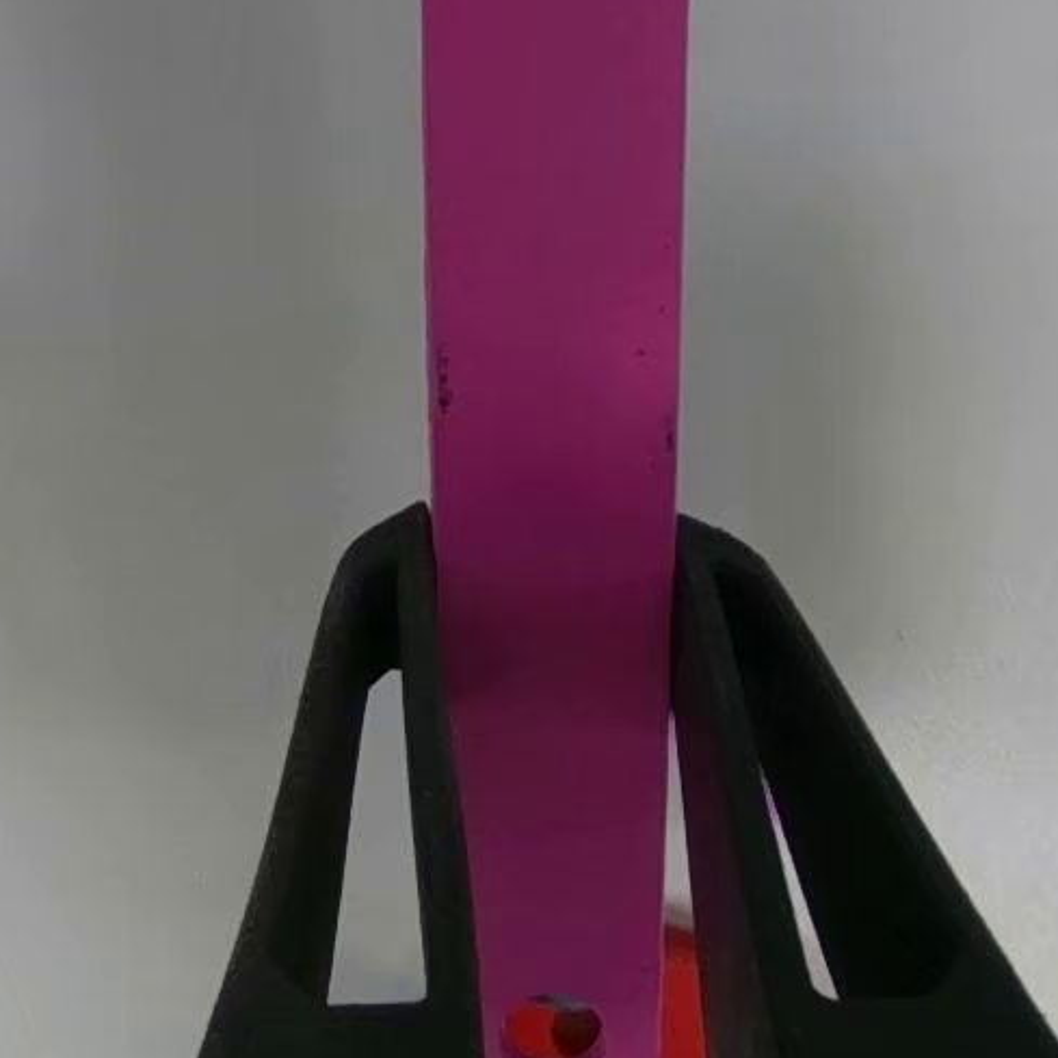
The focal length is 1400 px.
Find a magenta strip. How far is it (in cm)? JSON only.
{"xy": [552, 286], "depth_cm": 10.7}
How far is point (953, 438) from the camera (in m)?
0.16
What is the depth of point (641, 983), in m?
0.13
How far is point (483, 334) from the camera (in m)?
0.11
